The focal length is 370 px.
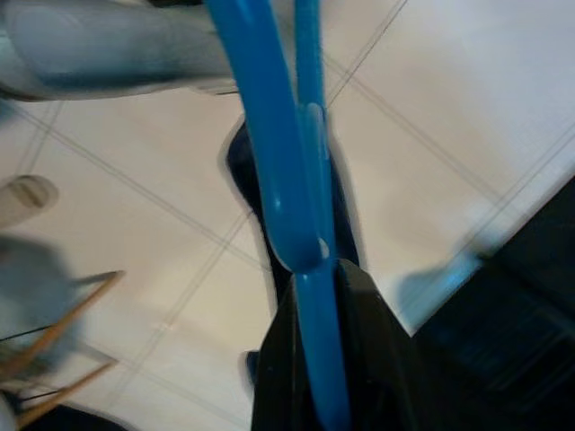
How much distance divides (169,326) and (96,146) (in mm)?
550

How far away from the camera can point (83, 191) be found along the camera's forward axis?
968mm

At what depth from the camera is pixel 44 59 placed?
0.256m

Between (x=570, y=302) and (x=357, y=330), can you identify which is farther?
(x=570, y=302)

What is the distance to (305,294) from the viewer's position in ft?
0.232

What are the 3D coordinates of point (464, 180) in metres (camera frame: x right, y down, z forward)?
(0.453, -0.074, 0.923)

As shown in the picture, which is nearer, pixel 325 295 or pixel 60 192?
pixel 325 295

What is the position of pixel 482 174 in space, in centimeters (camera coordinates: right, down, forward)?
(49.1, -8.7, 91.2)

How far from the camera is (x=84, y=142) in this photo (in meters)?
0.924

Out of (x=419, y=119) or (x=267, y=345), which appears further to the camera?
(x=419, y=119)

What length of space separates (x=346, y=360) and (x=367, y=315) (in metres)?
0.010

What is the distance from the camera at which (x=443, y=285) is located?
1.021 metres

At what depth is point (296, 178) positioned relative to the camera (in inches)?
2.64

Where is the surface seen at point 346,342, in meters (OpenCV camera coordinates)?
(0.011, 0.026, 0.070)

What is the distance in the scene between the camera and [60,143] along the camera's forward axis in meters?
0.929

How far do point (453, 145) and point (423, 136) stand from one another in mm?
77

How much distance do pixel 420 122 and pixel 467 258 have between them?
398 millimetres

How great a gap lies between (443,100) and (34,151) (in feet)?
3.399

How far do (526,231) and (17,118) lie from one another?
52.45 inches

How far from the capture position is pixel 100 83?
28.6 cm

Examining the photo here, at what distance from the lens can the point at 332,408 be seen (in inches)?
2.61
